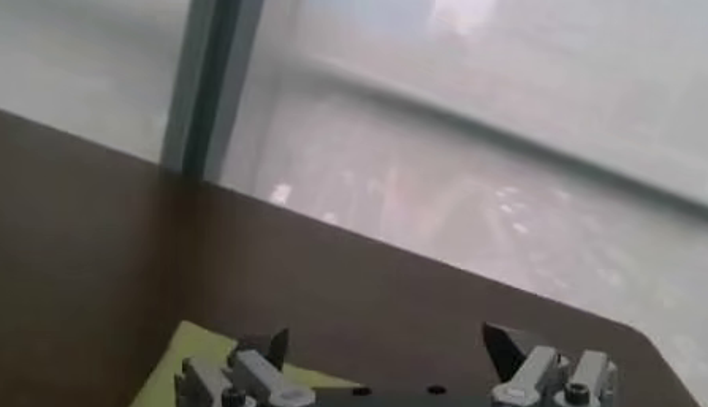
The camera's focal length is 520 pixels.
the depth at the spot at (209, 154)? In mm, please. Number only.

803

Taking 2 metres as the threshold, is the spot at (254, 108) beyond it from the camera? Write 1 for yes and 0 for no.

0

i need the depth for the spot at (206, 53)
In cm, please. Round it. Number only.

78

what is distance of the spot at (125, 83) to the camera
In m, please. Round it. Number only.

0.80

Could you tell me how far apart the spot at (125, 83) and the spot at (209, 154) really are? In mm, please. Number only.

167

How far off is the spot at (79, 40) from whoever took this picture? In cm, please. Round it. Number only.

79

